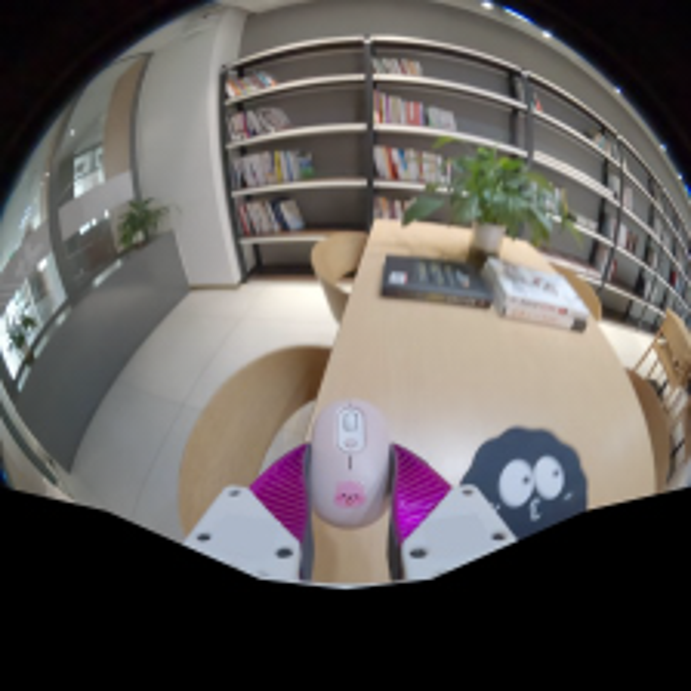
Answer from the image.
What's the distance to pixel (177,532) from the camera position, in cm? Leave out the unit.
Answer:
80.5
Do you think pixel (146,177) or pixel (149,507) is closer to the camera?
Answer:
pixel (149,507)
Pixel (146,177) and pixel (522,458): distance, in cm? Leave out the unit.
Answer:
300.6
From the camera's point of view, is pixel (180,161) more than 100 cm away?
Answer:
Yes.
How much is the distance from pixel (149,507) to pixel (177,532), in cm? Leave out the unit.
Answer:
22.0
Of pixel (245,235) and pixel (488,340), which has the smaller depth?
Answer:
pixel (488,340)
